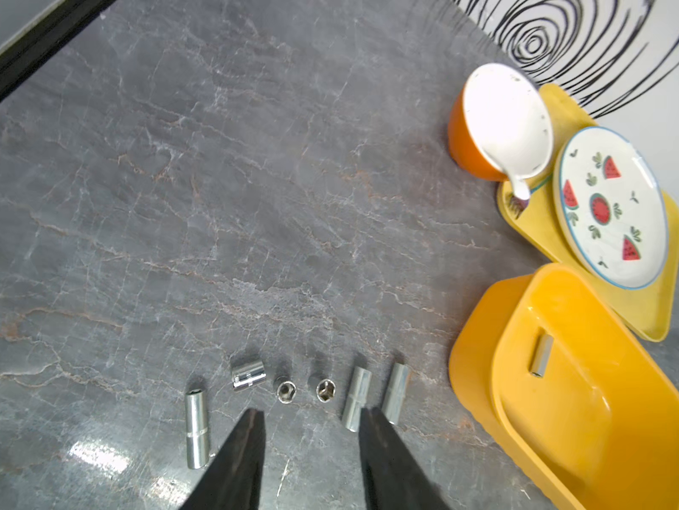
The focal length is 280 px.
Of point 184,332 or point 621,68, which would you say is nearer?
point 184,332

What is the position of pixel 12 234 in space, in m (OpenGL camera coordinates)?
(-0.235, 0.014, -0.180)

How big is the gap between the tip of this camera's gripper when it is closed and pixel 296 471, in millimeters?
180

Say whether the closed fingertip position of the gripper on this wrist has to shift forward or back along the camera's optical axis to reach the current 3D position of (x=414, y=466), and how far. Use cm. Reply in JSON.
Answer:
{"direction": "back", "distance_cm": 2.6}

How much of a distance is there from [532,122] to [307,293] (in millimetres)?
306

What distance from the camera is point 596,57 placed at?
0.414 m

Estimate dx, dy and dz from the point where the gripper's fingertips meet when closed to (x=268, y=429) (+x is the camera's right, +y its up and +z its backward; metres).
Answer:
(-0.049, -0.082, -0.132)

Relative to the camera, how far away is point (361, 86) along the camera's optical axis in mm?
319

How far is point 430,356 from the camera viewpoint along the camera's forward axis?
0.970 feet

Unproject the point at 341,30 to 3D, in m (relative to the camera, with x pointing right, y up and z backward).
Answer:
(0.001, 0.234, -0.321)

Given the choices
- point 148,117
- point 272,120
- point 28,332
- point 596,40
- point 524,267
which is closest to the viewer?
point 28,332

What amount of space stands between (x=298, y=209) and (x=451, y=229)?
0.176m

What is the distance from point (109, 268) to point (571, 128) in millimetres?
579

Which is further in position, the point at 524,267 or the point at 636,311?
the point at 636,311

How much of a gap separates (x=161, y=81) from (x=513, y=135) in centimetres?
37.1

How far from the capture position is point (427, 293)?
0.307 m

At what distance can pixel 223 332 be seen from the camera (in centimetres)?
22.5

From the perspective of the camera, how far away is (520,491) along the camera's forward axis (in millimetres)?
310

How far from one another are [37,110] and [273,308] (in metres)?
0.235

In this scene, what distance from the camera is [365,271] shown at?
28.3cm

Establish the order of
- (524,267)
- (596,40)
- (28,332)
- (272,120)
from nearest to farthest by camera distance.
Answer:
(28,332)
(272,120)
(524,267)
(596,40)

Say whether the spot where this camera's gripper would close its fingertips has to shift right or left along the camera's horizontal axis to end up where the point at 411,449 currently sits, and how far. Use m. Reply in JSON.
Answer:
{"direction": "right", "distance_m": 0.075}

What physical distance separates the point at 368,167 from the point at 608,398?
37.9 centimetres

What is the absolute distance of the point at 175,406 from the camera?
0.204m

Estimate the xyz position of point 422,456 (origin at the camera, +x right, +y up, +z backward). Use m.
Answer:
(0.076, -0.177, -0.275)

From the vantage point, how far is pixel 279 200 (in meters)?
0.262

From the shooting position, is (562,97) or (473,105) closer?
(473,105)
